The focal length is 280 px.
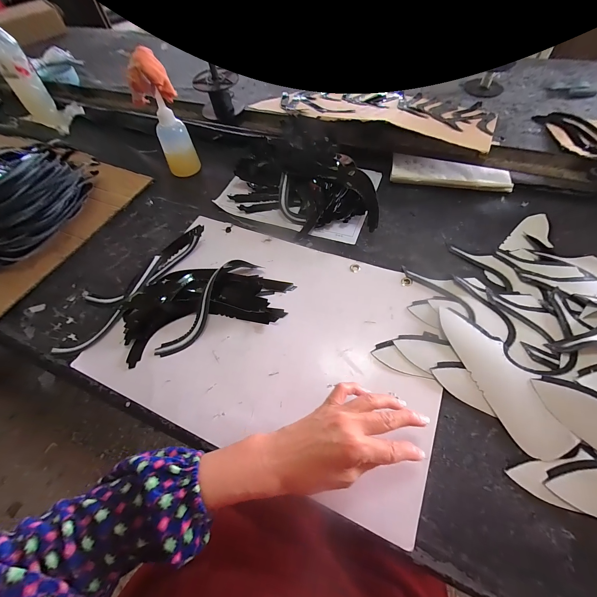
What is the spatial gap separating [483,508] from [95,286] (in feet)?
1.96

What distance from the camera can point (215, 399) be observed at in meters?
0.35

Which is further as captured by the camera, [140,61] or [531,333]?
[140,61]

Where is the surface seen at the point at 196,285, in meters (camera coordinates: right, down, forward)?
(-0.166, -0.021, 0.449)

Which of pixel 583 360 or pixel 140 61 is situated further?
pixel 140 61

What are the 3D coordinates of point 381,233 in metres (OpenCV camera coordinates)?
(0.142, -0.112, 0.474)

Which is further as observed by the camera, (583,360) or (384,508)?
(583,360)

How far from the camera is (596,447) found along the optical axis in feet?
0.92

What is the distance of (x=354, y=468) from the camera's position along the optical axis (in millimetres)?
239

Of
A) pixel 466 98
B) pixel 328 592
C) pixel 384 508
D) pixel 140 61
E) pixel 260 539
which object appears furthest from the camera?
pixel 466 98

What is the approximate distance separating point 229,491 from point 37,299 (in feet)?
1.51

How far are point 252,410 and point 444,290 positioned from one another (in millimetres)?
313

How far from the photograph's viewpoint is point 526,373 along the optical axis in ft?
1.05

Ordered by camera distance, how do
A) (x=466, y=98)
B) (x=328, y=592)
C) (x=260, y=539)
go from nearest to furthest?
(x=328, y=592), (x=260, y=539), (x=466, y=98)

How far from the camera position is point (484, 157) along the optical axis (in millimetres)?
503

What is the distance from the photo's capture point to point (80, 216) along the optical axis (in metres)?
0.54

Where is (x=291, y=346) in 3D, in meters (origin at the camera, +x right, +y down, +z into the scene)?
(-0.010, 0.065, 0.374)

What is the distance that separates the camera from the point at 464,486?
0.28m

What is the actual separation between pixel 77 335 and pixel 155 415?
193 millimetres

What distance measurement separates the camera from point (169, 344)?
39.0cm

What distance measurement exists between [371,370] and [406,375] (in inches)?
1.68

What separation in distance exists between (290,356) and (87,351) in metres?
0.30

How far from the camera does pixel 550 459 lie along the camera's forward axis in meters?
0.28
